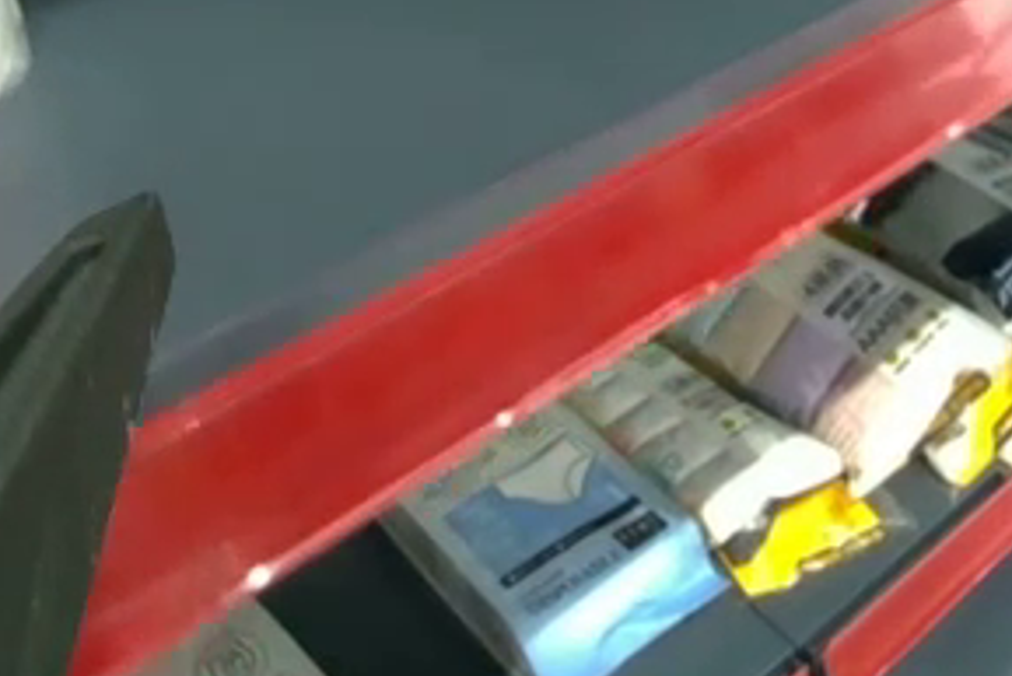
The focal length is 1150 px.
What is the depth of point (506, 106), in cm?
26.9
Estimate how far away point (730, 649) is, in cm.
63.1
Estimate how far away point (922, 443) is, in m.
0.703
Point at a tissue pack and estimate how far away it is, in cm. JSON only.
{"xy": [548, 537], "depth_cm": 63.1}
